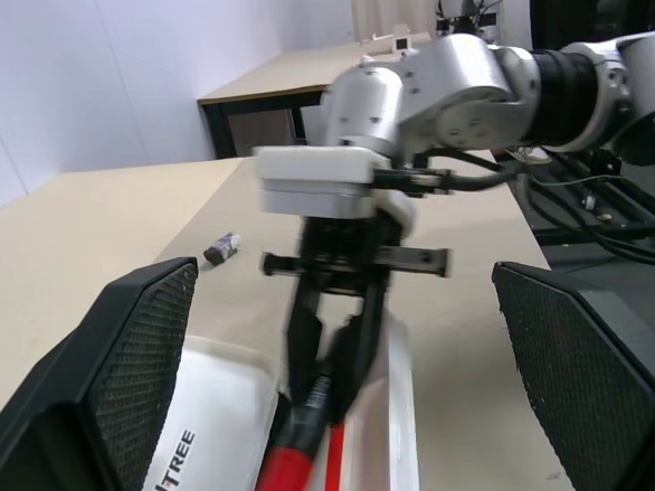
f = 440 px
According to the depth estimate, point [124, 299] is 7.0 cm from the camera.
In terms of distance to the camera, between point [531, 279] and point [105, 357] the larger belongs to point [531, 279].
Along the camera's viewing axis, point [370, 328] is 21.6 cm out.
